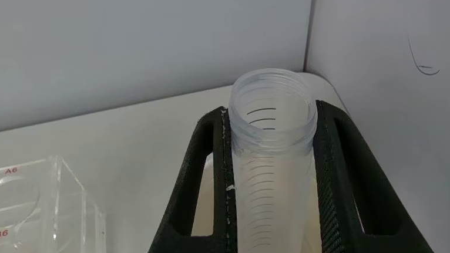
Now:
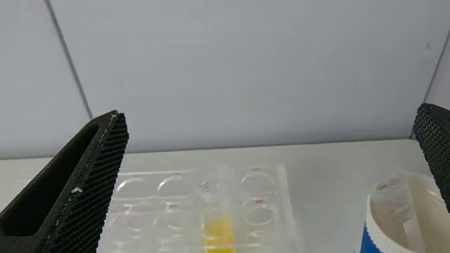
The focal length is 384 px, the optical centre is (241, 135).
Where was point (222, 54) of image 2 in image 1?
out of view
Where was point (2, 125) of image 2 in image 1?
out of view
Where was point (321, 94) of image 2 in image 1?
[152, 28]
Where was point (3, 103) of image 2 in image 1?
out of view
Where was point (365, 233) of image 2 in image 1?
out of view
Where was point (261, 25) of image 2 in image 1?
out of view
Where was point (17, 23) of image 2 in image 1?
out of view
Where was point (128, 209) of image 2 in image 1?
out of view
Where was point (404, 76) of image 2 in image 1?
out of view
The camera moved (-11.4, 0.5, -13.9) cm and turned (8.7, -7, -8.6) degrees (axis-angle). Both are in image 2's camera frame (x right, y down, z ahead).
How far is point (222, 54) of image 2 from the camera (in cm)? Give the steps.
Same point in image 1: out of view, so can't triangulate
Depth by eye ≈ 40.0 cm
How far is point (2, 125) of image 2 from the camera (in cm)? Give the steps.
Same point in image 1: out of view, so can't triangulate
Depth by eye ≈ 44.1 cm
